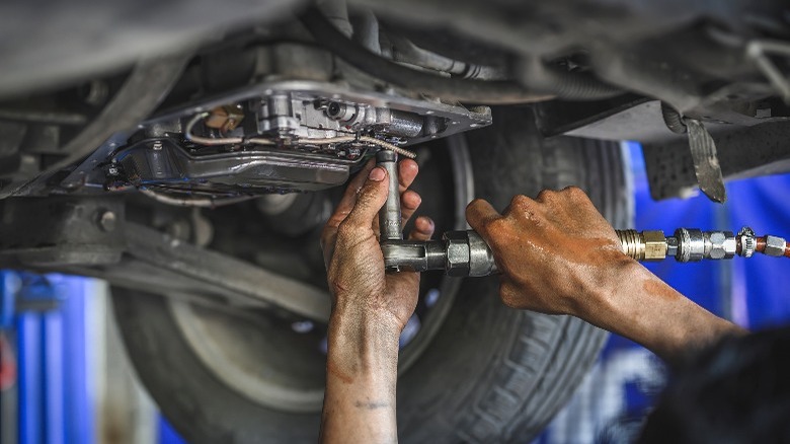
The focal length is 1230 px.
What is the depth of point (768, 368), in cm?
86.6
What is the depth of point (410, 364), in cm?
147.0
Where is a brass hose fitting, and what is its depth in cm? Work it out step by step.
Pixel: (643, 244)
Endpoints: (617, 236), (665, 249)
Size in pixels = sqrt((665 - 617)**2 + (249 - 236)**2) = 50 px
Actual size ~ 4.8 cm
Depth = focal length * actual size / size in pixels = 1230 * 4.8 / 50 = 118.1 cm
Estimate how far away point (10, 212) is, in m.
1.39
